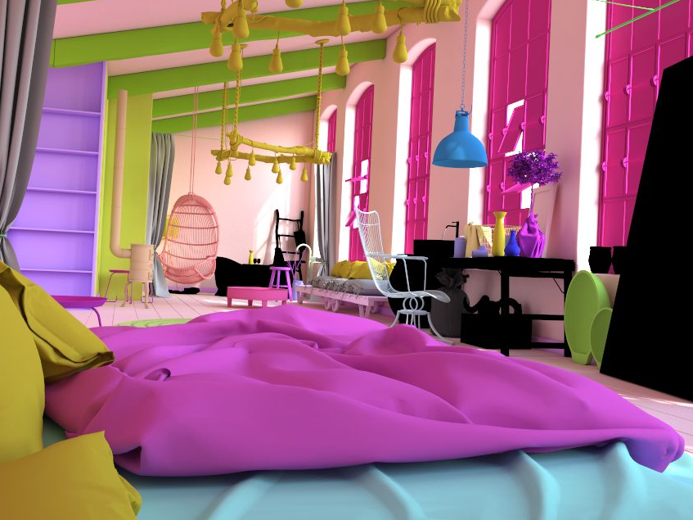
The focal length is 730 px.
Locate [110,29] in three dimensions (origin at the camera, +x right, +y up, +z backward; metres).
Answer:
(-2.53, 2.47, -7.71)

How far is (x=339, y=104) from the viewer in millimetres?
13168

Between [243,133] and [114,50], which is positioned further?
[243,133]

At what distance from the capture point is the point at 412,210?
10207 millimetres

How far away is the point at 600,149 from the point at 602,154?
0.05 metres

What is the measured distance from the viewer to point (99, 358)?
2.06 meters

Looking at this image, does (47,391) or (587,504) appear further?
(47,391)

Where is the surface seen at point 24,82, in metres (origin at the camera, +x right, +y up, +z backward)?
(-1.83, 1.01, -4.09)

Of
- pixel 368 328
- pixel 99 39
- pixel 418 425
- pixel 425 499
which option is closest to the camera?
pixel 425 499

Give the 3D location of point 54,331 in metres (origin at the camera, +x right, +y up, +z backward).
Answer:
(-0.81, -0.20, -1.99)

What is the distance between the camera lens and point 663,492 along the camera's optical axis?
1.60m

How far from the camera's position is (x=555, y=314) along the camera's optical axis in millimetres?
6070

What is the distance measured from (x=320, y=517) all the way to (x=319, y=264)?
12.7 meters

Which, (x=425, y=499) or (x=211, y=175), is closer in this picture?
(x=425, y=499)

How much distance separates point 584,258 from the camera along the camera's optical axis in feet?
20.3

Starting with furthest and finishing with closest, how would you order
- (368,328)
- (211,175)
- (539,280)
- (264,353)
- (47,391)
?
(211,175) > (539,280) > (368,328) > (264,353) > (47,391)

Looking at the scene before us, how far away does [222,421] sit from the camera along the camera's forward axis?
145 centimetres

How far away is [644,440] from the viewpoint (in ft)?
6.35

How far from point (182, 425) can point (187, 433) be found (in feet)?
0.06

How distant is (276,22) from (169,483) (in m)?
4.38

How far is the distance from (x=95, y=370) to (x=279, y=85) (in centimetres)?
1110

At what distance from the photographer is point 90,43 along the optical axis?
25.5ft

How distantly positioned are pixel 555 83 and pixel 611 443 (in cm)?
522
